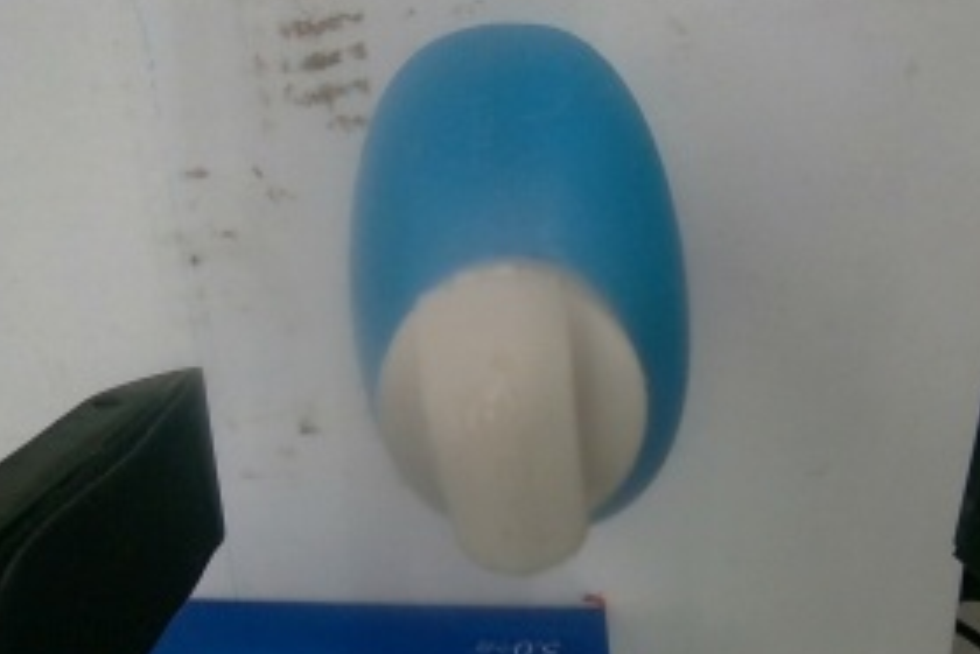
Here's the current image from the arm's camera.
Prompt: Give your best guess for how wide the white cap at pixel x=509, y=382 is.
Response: To fit around the white cap at pixel x=509, y=382, the fingers should spread 3.0cm.

